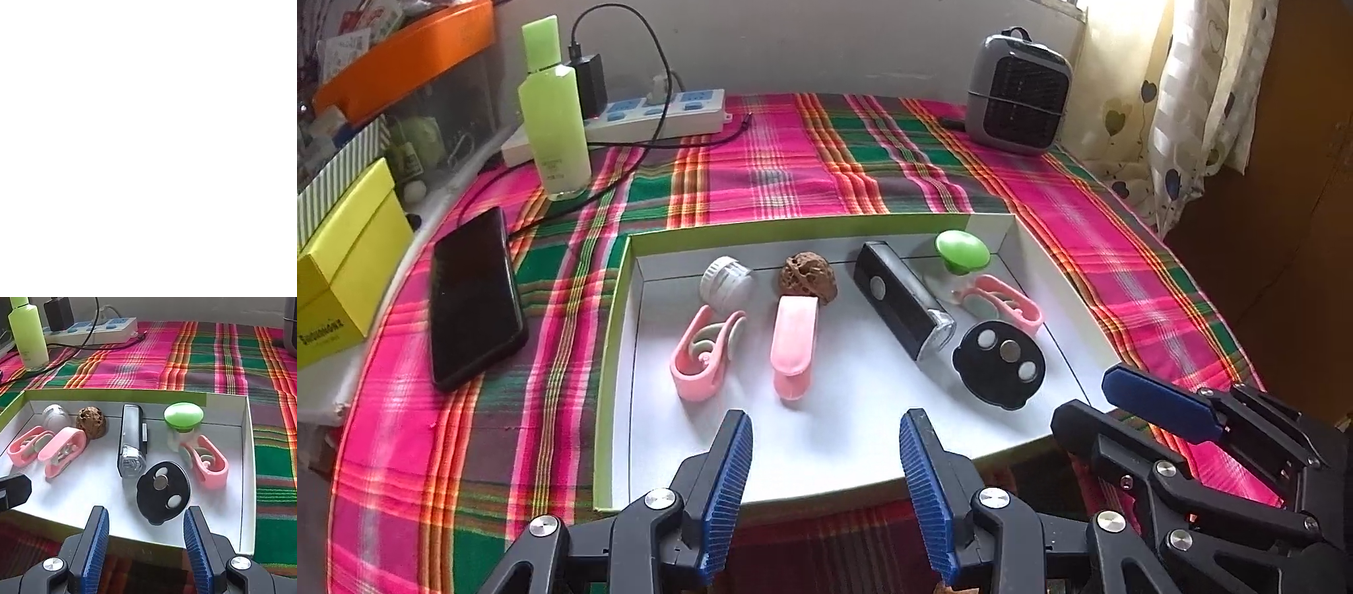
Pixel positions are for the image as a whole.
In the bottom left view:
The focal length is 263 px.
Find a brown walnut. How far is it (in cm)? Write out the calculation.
Position in the image: (92, 418)
Opposite edges: (81, 409), (101, 436)
Size in the image = √((101 - 81)² + (436 - 409)²) = 34 px
Physical size ≈ 3.2 cm
Depth = focal length · physical size / size in the image = 263 · 3.2 / 34 = 24.8 cm
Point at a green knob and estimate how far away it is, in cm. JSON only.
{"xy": [183, 416], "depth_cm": 21.1}
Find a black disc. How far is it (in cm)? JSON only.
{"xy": [162, 490], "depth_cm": 17.7}
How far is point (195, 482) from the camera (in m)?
0.199
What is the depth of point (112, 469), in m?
0.220
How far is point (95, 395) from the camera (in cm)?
25.7
